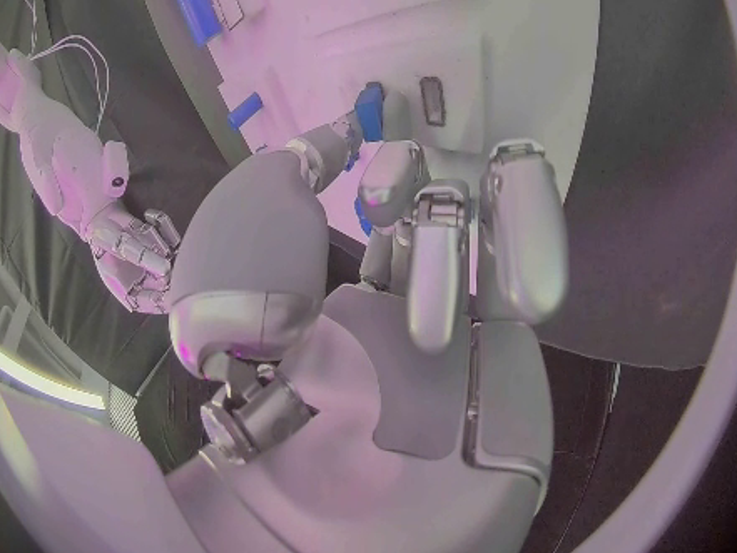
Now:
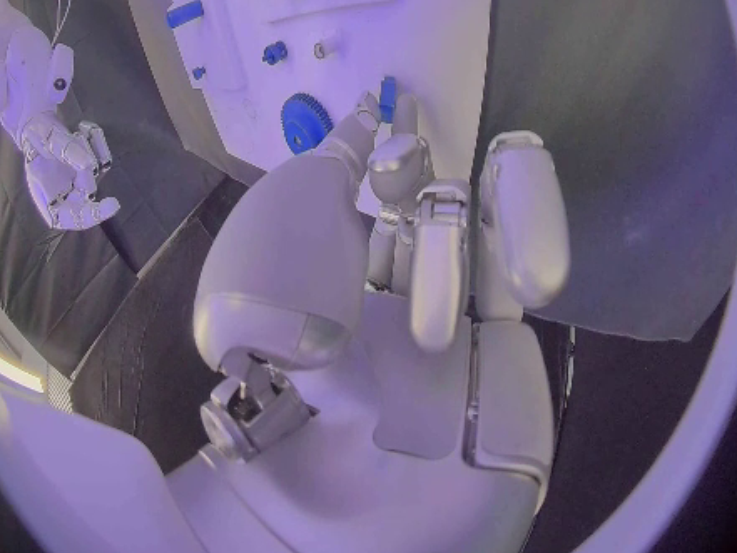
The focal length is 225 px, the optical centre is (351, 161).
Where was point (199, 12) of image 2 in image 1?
[259, 105]
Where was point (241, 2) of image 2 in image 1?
[306, 104]
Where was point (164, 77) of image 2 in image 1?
[216, 129]
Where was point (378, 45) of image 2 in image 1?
[460, 175]
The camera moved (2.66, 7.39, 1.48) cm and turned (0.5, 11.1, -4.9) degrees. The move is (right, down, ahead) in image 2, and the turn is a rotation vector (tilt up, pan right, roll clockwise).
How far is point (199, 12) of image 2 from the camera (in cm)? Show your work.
In image 1: (259, 105)
Lens distortion: too large to triangulate
Depth by eye ~ 19.1 cm
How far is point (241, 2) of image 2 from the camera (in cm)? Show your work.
In image 1: (306, 104)
Lens distortion: too large to triangulate
Depth by eye ~ 17.7 cm
